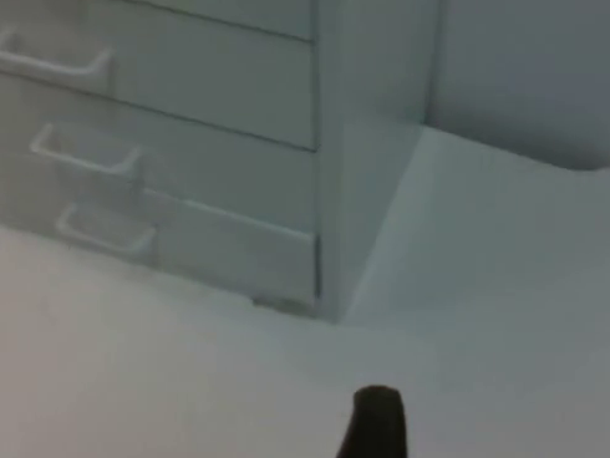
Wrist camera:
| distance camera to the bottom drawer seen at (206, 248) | 55.7 centimetres |
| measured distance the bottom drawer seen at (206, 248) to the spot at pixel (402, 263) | 16.1 centimetres |
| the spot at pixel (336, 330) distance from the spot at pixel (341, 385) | 4.6 centimetres |
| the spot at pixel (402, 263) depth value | 61.0 centimetres |
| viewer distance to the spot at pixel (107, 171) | 50.0 centimetres |
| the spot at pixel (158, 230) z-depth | 56.2 centimetres |
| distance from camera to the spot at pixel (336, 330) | 56.8 centimetres |
